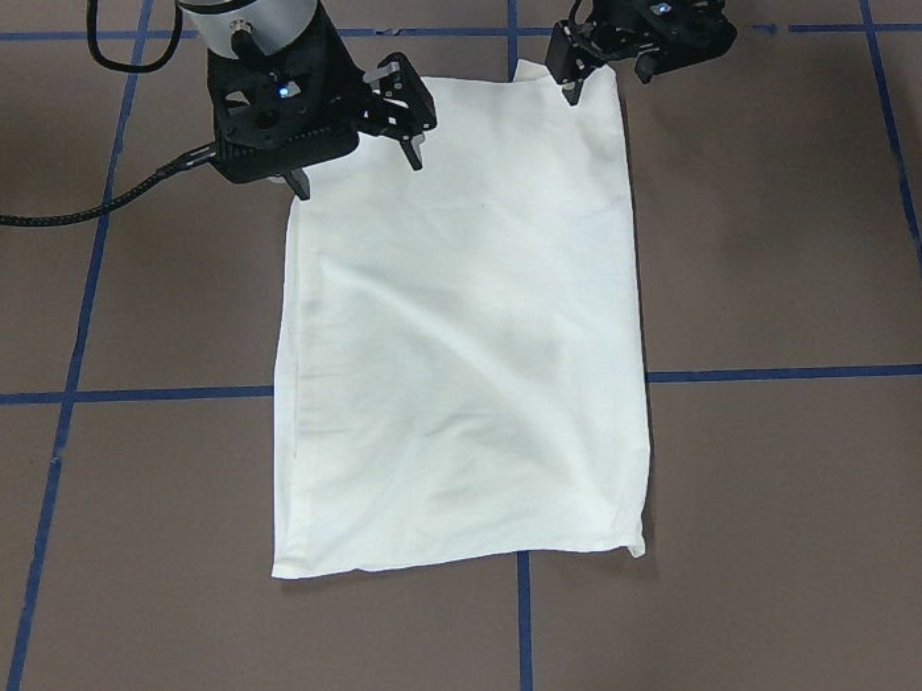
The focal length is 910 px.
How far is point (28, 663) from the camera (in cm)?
72.3
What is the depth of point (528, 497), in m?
0.768
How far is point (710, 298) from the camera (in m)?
0.879
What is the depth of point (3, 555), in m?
0.753
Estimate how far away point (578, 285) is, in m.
0.854
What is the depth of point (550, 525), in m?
0.763
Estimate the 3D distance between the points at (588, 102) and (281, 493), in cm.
47.2
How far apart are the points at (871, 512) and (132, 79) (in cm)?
84.9
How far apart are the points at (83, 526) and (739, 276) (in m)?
0.622
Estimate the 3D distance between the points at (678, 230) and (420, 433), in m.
0.319
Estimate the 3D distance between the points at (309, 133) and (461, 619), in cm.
43.1
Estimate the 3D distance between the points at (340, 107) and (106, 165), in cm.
41.1
